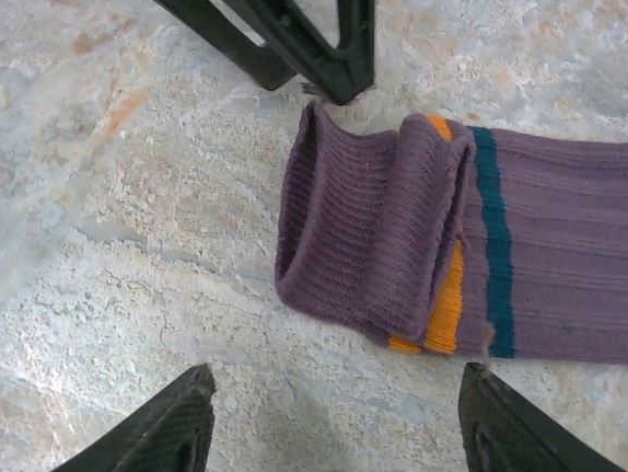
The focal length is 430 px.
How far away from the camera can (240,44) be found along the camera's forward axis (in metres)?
0.148

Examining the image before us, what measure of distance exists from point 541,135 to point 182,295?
162mm

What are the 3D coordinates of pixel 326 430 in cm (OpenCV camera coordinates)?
(0.4, 5.9, 12.9)

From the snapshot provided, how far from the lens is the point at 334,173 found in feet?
0.462

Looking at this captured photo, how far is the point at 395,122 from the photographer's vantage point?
181 millimetres

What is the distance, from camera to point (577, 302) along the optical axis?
0.468 ft

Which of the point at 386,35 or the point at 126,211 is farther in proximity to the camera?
the point at 386,35

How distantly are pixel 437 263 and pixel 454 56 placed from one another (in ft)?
0.392

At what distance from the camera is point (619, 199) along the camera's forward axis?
0.553 ft

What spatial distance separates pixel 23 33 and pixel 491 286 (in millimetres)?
219

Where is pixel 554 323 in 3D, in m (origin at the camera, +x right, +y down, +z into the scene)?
(0.080, 0.029, 0.139)

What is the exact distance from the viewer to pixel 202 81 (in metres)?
0.183

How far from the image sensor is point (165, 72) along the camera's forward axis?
184mm

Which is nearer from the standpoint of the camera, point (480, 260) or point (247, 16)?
point (247, 16)

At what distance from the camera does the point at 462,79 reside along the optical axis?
0.637 ft

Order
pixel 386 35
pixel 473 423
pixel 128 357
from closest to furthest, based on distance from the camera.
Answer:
pixel 473 423 < pixel 128 357 < pixel 386 35

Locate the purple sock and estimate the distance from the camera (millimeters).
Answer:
(367,232), 137 millimeters

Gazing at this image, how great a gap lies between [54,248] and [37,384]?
1.76 inches
